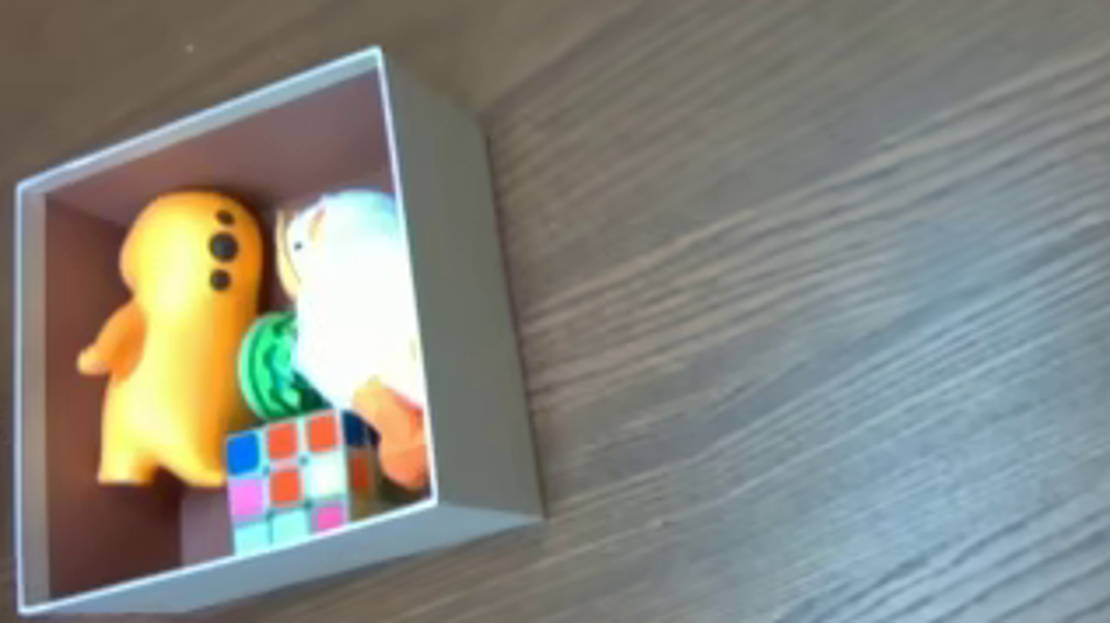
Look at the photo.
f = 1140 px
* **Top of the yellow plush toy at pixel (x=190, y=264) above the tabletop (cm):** 7
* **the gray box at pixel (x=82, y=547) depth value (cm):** 48
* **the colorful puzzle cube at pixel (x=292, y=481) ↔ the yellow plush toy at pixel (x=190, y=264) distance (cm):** 12
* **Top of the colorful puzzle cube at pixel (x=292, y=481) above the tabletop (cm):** 6
